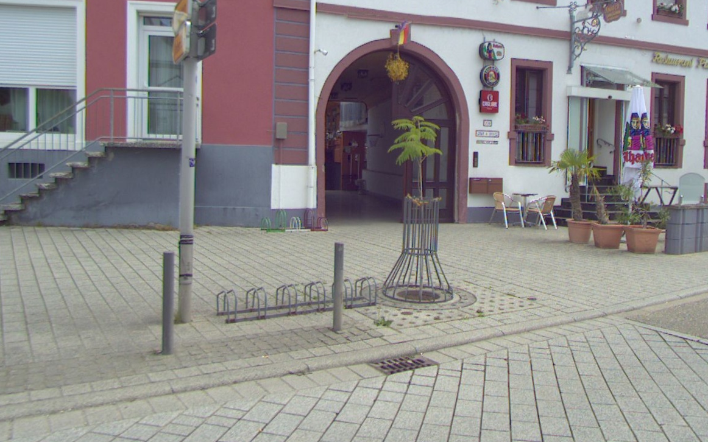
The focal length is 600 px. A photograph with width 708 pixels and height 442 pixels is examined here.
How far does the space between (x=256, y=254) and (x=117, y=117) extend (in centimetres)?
502

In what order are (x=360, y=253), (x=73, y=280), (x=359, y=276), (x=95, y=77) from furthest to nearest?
(x=95, y=77) → (x=360, y=253) → (x=359, y=276) → (x=73, y=280)

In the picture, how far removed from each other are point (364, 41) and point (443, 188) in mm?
3814

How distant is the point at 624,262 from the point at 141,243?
23.8 ft

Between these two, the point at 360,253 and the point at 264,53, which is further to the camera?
the point at 264,53

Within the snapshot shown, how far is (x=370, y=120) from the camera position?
78.9 ft

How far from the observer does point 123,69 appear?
1158 cm

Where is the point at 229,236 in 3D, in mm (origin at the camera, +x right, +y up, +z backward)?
(-2076, -238, -10121)

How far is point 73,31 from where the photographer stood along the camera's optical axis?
11.5m

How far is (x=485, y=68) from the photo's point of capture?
13592mm

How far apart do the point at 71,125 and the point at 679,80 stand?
15.3m

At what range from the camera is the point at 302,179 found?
1232cm

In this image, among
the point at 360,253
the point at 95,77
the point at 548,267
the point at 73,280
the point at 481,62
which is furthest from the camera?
the point at 481,62

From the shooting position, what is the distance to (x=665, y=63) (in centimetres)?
1599

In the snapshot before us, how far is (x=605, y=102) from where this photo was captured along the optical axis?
1580cm

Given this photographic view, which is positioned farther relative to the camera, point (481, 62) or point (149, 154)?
point (481, 62)

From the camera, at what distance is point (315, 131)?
1233cm

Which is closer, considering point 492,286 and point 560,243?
point 492,286

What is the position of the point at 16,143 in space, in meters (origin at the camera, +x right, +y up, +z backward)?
(-6.36, 1.41, -11.44)

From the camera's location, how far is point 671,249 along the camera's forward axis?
10.2 m

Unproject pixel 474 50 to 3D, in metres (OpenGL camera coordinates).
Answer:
(2.81, 3.79, -13.61)

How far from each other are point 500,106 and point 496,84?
504mm

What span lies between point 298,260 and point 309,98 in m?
4.72
